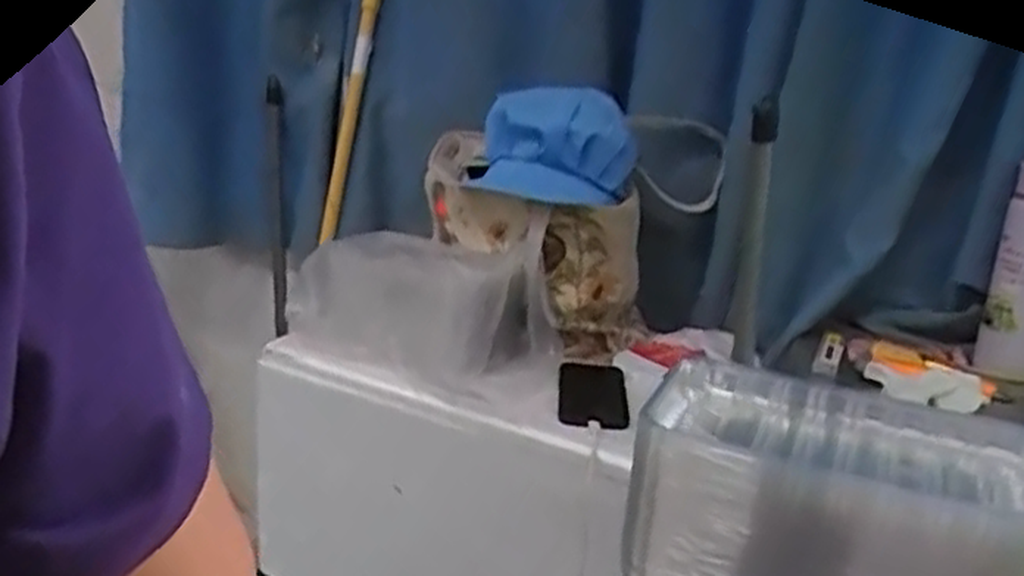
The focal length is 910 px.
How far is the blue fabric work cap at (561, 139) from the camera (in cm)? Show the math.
Edge pixels: (484, 146), (636, 146)
True size: about 15.6 cm
Apparent size = 636 - 484 = 152 px
Depth = focal length * true size / apparent size = 910 * 15.6 / 152 = 93.4 cm
